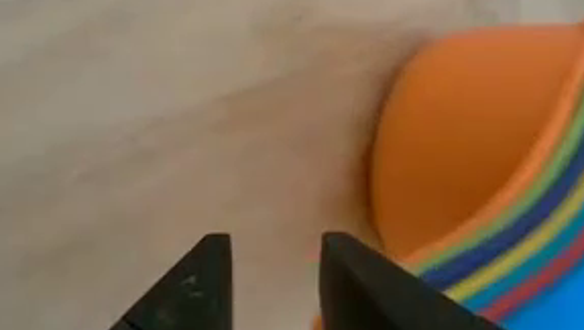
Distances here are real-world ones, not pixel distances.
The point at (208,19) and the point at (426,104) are 6.3 cm apart.
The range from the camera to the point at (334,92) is 17.1 cm.
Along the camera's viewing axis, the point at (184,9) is 12.8 cm out.
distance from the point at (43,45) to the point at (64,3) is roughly 0.8 cm
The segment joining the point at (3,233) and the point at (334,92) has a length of 9.3 cm.
